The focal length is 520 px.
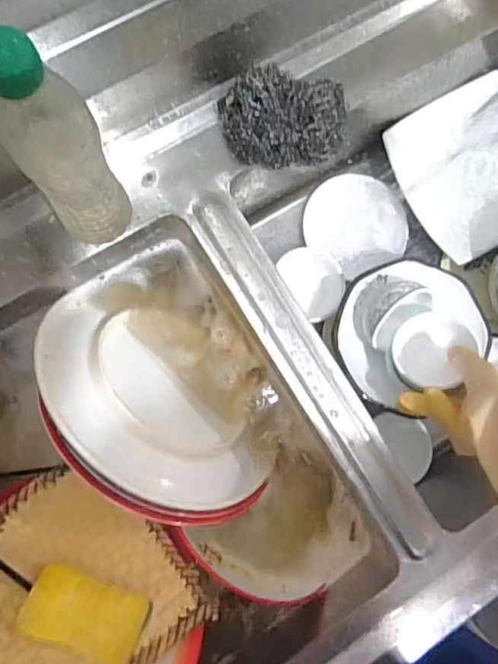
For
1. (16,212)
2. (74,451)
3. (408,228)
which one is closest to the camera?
(74,451)

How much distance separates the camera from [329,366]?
0.489m

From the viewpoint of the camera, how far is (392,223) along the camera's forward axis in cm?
72.7

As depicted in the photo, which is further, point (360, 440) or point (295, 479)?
point (295, 479)

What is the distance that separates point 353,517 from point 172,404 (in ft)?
0.763

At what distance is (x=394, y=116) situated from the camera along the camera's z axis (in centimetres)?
64.5

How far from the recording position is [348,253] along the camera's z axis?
0.712m

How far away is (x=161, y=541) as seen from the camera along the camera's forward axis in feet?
1.684

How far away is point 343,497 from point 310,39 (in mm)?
479

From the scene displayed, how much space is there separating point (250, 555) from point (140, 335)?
10.32 inches

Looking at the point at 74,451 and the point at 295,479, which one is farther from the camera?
the point at 295,479

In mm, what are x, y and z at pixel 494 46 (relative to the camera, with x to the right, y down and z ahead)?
(304, -353, 637)

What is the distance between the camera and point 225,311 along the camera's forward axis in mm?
570

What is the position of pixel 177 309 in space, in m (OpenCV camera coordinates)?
(-0.079, -0.024, 0.570)

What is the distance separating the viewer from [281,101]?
48.0 cm

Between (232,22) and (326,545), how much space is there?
0.512 metres

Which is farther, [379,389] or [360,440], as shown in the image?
[379,389]

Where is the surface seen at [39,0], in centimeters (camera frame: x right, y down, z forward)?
(-14.5, -23.1, 36.6)

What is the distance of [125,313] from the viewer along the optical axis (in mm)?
556

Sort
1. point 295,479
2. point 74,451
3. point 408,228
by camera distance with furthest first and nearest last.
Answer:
1. point 408,228
2. point 295,479
3. point 74,451

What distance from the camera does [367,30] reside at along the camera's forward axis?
21.41 inches

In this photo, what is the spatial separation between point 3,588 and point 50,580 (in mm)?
50

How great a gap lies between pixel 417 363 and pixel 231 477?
0.850 ft
